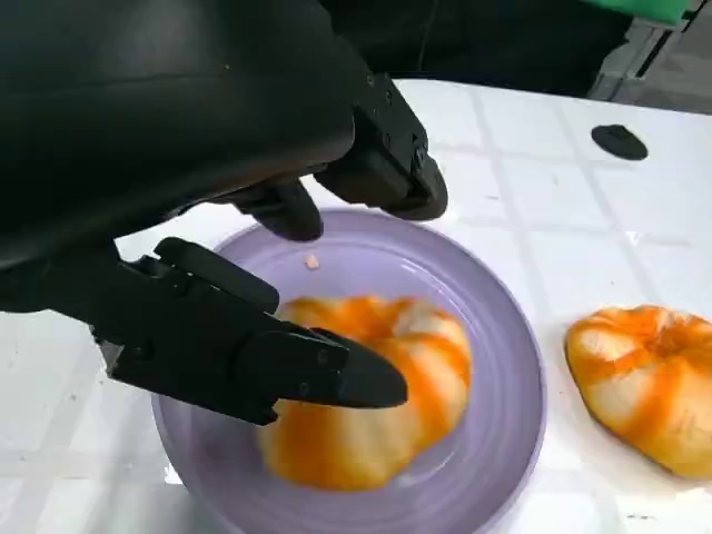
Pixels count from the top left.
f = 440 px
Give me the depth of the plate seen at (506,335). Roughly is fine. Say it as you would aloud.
two hundred forty-nine millimetres
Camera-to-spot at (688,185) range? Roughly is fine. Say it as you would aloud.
four hundred ten millimetres
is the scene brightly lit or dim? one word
bright
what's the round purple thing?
a plate
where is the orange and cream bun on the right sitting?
it's on the white table surface, next to the plate.
